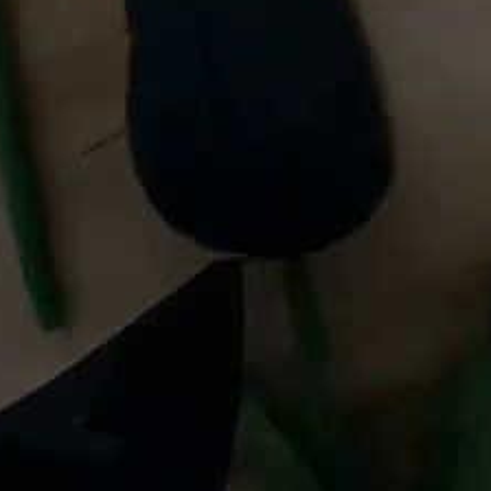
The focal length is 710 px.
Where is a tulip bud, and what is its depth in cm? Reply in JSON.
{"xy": [253, 73], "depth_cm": 9.9}
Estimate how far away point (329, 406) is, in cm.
12.2
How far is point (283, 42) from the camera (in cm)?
10.0
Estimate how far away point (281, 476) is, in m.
0.121
